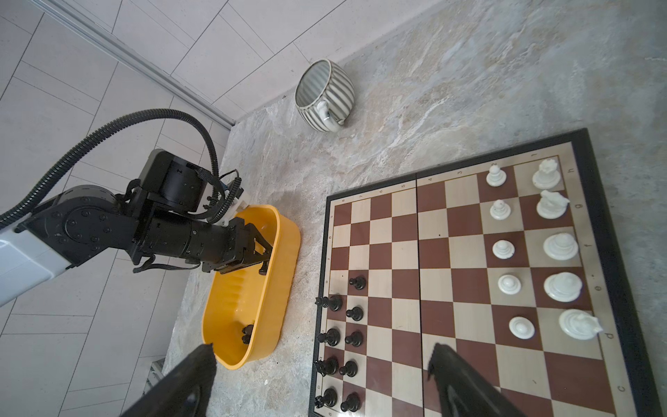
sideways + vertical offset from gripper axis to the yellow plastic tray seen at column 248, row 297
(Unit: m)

0.140 meters to the left, 0.245 meters down

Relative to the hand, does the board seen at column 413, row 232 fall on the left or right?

Right

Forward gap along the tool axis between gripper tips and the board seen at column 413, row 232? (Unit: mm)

Approx. 181 millimeters

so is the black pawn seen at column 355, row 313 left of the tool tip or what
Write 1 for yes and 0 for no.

0

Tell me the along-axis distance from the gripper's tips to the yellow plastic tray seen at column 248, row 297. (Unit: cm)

Approx. 29.9 centimeters

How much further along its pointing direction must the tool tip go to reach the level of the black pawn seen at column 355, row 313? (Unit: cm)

Approx. 14.6 centimeters

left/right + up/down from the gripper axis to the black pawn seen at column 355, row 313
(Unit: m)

0.044 meters to the right, 0.129 meters down

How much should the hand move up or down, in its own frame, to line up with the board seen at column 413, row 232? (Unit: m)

0.045 meters down

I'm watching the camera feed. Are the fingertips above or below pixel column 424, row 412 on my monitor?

Above

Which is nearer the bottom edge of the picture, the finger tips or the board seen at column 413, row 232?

The finger tips

